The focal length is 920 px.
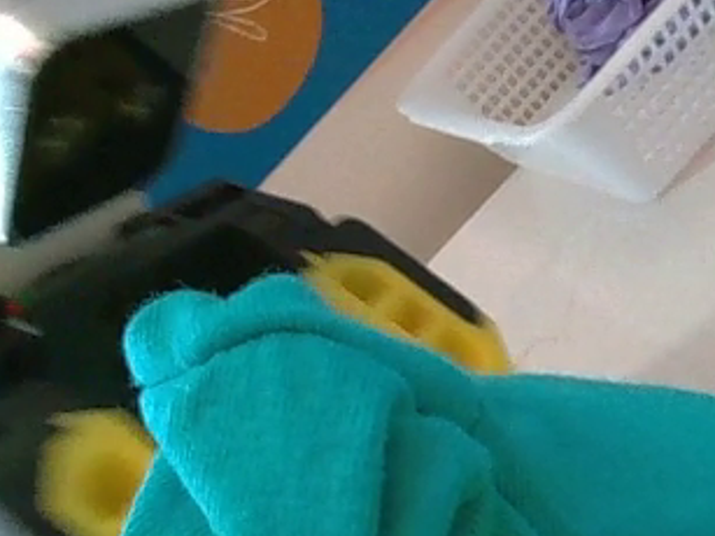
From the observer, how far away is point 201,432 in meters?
0.075

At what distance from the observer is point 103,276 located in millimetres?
171

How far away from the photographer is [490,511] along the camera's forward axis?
78mm

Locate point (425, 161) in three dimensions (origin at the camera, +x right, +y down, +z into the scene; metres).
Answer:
(0.059, -0.092, 0.800)

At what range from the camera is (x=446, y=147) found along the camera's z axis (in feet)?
2.633

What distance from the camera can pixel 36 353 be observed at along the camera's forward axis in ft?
0.525

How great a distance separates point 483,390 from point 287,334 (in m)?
0.024

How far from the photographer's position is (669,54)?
51.8 centimetres

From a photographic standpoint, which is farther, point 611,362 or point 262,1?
point 262,1

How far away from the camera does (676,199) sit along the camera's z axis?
1.836 feet

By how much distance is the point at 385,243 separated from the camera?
0.200 meters

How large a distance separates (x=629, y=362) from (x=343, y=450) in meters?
0.446

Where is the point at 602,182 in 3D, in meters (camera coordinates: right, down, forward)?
(0.152, -0.053, 0.571)

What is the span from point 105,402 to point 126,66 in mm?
60

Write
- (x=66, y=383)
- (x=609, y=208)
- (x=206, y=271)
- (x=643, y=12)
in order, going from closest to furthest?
1. (x=66, y=383)
2. (x=206, y=271)
3. (x=609, y=208)
4. (x=643, y=12)

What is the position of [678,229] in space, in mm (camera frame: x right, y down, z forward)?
(189, -23, 539)

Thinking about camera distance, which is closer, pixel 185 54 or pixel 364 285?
pixel 185 54

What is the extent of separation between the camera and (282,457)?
0.073 meters

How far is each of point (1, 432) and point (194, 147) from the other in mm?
616

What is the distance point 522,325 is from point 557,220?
9.4 centimetres

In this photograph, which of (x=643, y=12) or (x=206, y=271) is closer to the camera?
(x=206, y=271)

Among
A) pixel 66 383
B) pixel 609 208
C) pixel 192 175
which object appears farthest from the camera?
pixel 192 175
